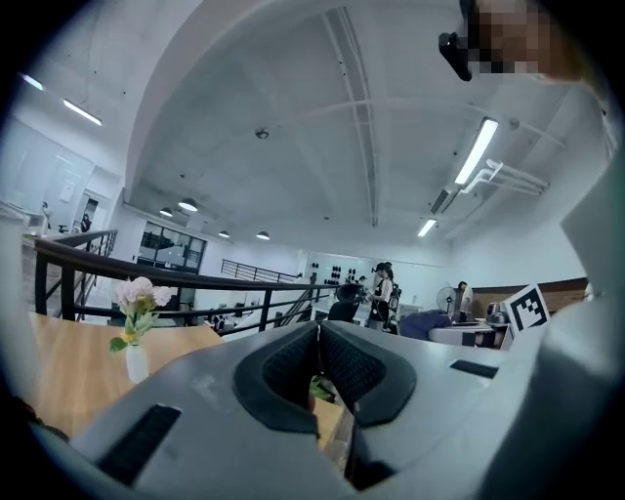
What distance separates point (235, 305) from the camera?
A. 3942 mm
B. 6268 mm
B

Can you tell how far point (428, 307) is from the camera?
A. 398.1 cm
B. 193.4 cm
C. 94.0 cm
A

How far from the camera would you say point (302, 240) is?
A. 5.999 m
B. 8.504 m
A

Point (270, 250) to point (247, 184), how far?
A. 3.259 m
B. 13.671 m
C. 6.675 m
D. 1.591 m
A

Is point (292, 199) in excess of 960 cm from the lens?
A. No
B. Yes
A

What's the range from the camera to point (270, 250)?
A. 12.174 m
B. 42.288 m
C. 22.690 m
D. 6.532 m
D

